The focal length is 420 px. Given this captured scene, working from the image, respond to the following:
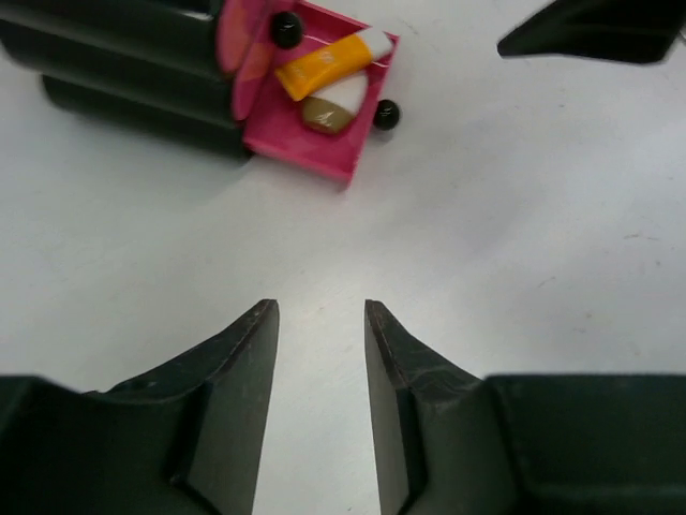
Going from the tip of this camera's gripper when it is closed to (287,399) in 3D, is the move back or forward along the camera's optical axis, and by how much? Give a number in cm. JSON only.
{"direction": "forward", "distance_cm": 21.7}

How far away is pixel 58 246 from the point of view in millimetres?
386

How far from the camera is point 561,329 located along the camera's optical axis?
0.40m

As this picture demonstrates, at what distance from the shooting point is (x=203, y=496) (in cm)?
7.0

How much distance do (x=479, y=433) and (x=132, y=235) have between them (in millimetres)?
414

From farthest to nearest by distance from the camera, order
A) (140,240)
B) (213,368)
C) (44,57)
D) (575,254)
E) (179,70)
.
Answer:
(575,254) > (140,240) > (44,57) > (179,70) > (213,368)

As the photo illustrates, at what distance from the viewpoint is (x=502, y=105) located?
45.7cm

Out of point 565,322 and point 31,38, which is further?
point 565,322

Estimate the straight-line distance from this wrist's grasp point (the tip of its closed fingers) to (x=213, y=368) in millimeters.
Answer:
68

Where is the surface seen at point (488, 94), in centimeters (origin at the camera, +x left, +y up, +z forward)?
(-16.9, 18.3, 46.0)

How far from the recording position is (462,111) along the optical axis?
1.485ft

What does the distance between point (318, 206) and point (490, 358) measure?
8.50 inches

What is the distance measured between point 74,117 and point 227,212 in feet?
0.61

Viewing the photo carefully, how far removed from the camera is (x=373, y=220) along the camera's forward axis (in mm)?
414

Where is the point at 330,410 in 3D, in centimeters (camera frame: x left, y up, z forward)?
(0.4, -12.9, 36.6)

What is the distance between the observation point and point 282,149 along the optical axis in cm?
41.5

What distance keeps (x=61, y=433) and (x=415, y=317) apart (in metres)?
0.37

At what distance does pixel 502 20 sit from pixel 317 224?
0.33 meters

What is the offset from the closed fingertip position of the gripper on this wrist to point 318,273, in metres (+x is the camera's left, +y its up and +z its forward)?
(0.010, 0.006, 0.247)

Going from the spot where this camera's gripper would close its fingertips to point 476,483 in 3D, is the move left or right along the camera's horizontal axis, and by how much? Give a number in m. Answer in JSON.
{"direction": "right", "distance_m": 0.017}

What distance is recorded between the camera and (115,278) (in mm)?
383

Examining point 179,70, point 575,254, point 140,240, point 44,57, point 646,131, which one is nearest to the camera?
point 179,70

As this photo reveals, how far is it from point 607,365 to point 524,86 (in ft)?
1.00

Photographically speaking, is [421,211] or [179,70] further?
[421,211]

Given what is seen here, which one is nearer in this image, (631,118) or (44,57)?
(44,57)

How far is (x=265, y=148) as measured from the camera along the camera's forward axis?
387mm

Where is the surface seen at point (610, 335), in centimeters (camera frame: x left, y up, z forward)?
(-26.4, -7.1, 40.0)
